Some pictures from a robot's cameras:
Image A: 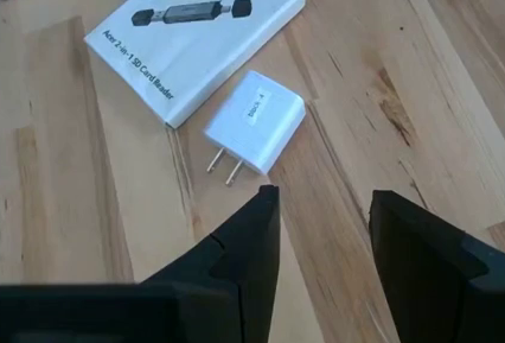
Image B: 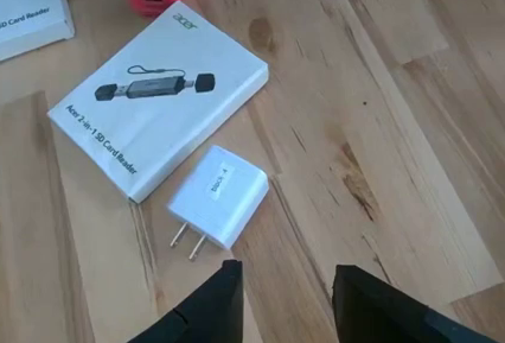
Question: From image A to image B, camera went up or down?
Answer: up

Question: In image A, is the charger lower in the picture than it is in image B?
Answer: no

